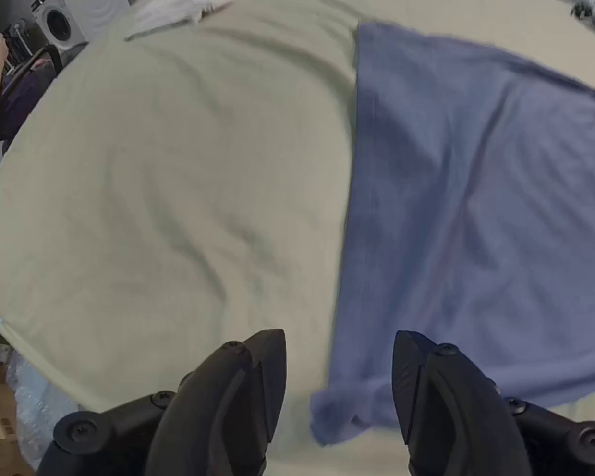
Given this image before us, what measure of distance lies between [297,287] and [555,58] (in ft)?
1.831

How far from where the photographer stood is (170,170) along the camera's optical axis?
249 millimetres

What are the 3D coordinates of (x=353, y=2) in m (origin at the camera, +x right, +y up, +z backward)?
(0.078, 0.398, -0.337)

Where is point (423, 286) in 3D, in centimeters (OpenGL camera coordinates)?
(8.7, -3.5, -17.4)

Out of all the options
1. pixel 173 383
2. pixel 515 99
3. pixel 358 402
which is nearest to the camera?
pixel 358 402

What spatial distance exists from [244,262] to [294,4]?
0.445 m

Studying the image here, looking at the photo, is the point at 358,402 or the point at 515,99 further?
the point at 515,99

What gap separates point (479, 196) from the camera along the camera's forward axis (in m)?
0.189

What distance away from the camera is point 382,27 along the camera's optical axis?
0.962 ft

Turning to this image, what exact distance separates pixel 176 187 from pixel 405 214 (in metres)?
0.203

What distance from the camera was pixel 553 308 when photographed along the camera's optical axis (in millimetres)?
145

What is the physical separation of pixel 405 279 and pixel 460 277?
42 mm

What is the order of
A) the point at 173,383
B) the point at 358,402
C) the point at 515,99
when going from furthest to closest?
the point at 515,99, the point at 173,383, the point at 358,402

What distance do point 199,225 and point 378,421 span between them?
19.8 centimetres

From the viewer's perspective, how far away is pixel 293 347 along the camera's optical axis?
0.176 metres

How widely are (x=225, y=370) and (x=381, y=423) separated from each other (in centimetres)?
13.1

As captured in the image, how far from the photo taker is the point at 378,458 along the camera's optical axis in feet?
0.451

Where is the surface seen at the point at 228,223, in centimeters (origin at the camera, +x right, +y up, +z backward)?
(-5.6, 1.1, -21.6)

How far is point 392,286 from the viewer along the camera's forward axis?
17.8 centimetres

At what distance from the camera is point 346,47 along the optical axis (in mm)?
281

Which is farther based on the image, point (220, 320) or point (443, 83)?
point (443, 83)

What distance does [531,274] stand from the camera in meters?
0.159
